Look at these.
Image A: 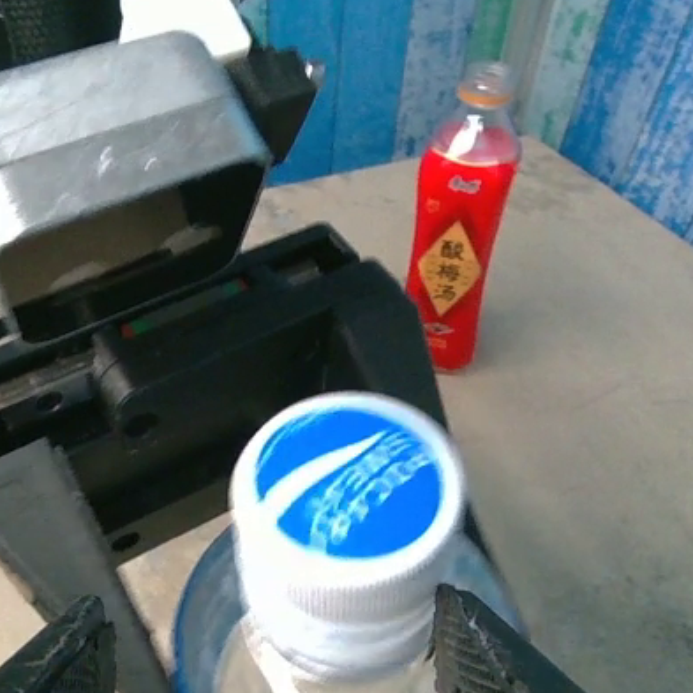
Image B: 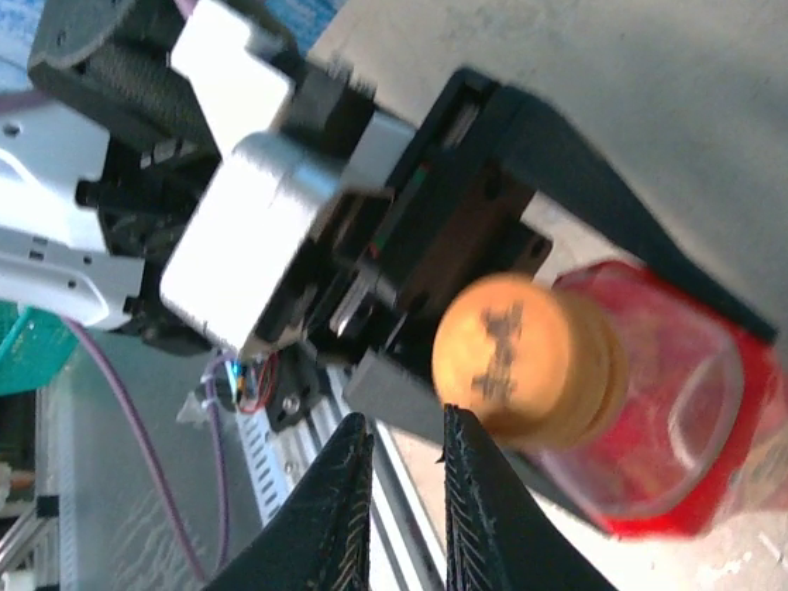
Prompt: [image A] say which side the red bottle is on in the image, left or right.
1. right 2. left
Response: 1. right

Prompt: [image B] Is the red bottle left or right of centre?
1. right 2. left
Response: 1. right

